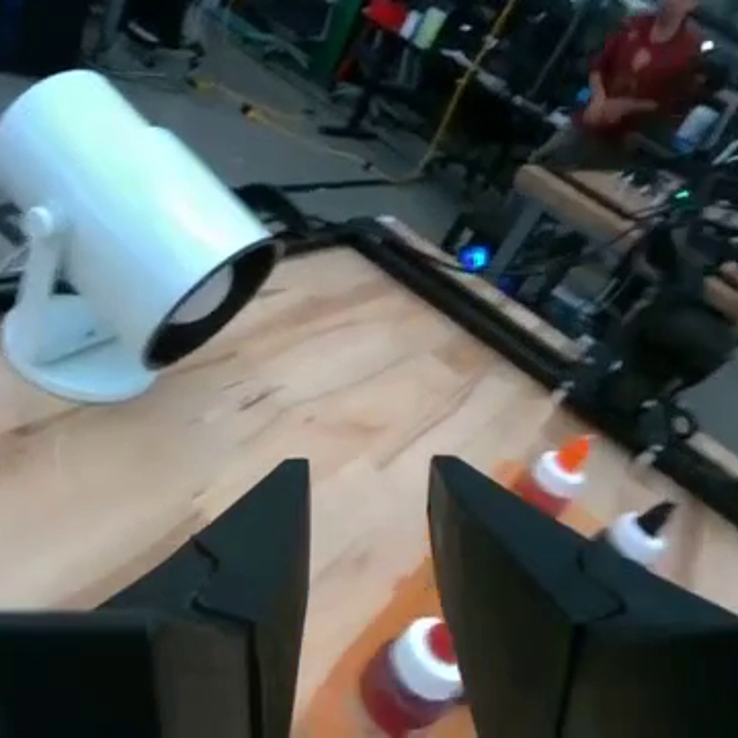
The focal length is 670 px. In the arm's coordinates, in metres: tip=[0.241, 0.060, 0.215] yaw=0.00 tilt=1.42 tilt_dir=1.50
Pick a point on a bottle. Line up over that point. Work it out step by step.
Bottle: at (548, 484)
Spot straight below the gripper: below the image
Gap right in the image ≈ 0.200 m
Gap up in the image ≈ 0.233 m
Image right, in the arm's axes = (cos(yaw), sin(yaw)) = (cos(0.00), sin(0.00)) = (1.000, 0.000)
Image up, in the arm's axes = (-sin(yaw), cos(yaw)) = (0.000, 1.000)
Move = gap right × image right + gap up × image up = 0.200 × (1.000, 0.000) + 0.233 × (0.000, 1.000) = (0.200, 0.233) m
Target = tip + move = (0.241, 0.060) + (0.200, 0.233) = (0.441, 0.293) m
Length of the move = √(0.200² + 0.233²) = 0.307 m
Lined up before moving (within 0.02 m)? 0.307 ≥ 0.02, so no
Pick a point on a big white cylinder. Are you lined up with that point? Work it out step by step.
Big white cylinder: at (167, 236)
Spot straight below the gripper: below the image
Gap right in the image ≈ -0.062 m
Gap up in the image ≈ 0.249 m
Image right, in the arm's axes = (cos(yaw), sin(yaw)) = (cos(0.00), sin(0.00)) = (1.000, 0.000)
Image up, in the arm's axes = (-sin(yaw), cos(yaw)) = (0.000, 1.000)
Move = gap right × image right + gap up × image up = -0.062 × (1.000, 0.000) + 0.249 × (0.000, 1.000) = (-0.062, 0.249) m
Target = tip + move = (0.241, 0.060) + (-0.062, 0.249) = (0.179, 0.309) m
Length of the move = √((-0.062)² + 0.249²) = 0.257 m
Lined up (within 0.02 m)? 0.257 ≥ 0.02, so no
